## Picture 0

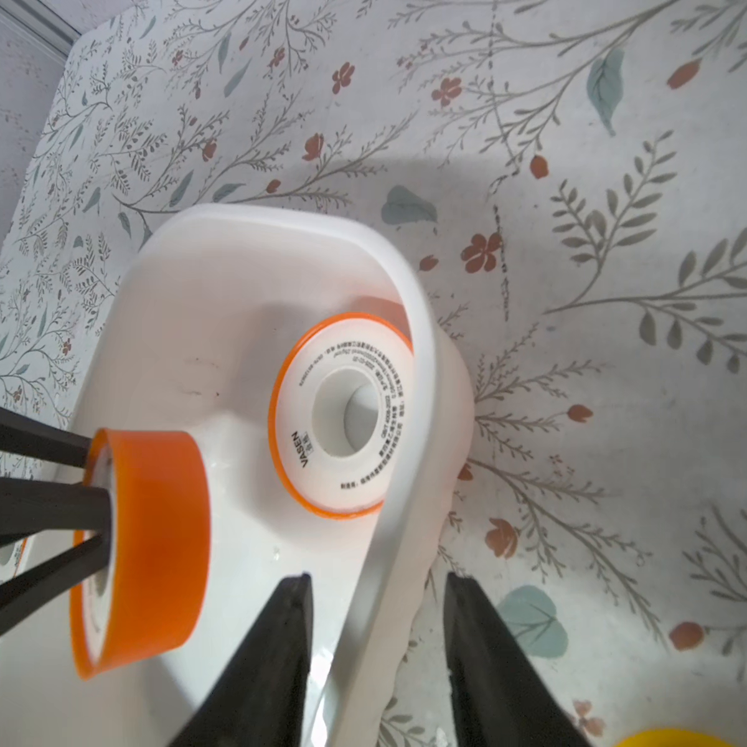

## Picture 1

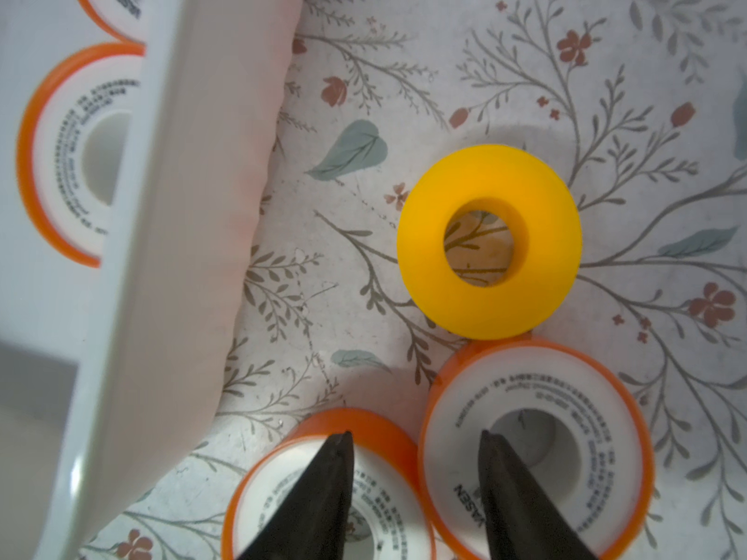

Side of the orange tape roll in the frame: right.
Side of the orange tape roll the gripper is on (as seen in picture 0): right
